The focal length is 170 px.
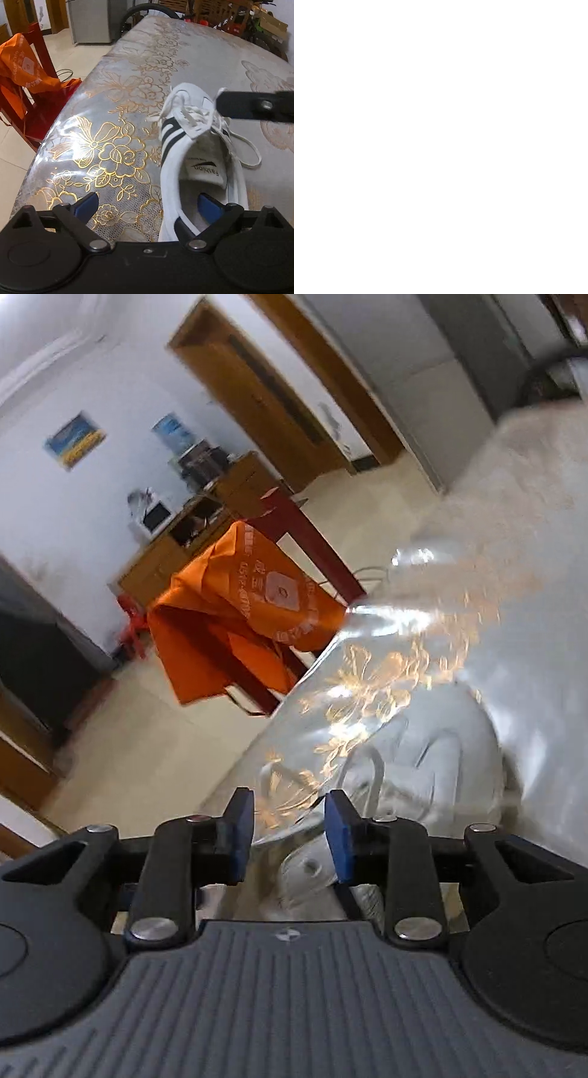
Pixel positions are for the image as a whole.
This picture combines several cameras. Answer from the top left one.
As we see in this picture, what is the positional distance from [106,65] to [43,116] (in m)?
0.53

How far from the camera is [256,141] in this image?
23.0 centimetres

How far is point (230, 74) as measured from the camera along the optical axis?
323mm

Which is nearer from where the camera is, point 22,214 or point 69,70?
point 22,214

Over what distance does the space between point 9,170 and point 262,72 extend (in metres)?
1.47

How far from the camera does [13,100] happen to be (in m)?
0.50

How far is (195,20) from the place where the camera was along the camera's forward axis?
92.4cm

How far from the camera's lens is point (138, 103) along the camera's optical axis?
25.1 centimetres

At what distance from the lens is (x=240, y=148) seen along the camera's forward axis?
0.22 metres

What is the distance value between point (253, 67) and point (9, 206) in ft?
4.63

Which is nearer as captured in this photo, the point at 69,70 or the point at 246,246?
the point at 246,246

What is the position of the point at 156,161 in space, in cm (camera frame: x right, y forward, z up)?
(1.1, 20.2, -1.7)

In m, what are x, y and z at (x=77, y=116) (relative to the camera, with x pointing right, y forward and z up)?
(-0.104, 0.233, 0.046)

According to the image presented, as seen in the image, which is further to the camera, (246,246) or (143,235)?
(143,235)

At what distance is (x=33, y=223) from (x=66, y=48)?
2364 mm

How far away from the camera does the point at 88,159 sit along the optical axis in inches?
7.81

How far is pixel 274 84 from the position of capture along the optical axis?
1.108 feet
